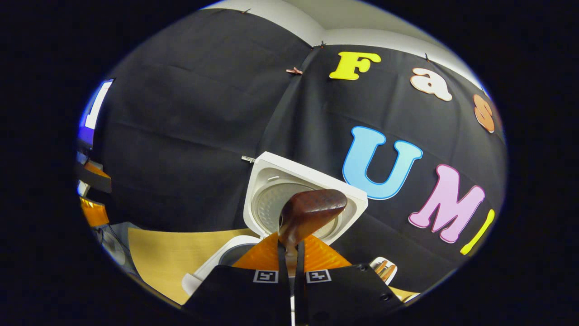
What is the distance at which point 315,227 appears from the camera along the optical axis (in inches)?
3.06

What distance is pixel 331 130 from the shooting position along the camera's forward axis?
59.7 cm

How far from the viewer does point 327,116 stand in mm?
600

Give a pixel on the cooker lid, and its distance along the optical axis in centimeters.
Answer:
(271,199), 27.5 centimeters

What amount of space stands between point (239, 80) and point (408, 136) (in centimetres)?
95.5

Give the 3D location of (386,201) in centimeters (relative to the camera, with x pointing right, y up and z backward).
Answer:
(38.5, -15.9, -46.7)

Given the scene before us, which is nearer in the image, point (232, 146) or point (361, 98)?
point (361, 98)

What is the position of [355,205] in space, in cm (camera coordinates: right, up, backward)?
(11.6, -7.8, -22.9)

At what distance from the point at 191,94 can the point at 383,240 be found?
1274 millimetres

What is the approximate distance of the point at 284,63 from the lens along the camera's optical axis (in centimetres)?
65.3

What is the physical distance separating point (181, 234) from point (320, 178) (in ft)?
1.620

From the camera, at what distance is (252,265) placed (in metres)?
0.072

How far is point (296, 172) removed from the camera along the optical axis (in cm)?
23.8

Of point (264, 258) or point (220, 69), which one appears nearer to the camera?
point (264, 258)

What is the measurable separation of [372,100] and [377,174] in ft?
1.242

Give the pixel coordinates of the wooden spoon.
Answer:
(312,210)

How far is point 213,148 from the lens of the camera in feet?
2.451

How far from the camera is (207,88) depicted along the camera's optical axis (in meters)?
0.633

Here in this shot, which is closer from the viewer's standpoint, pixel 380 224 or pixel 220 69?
pixel 380 224
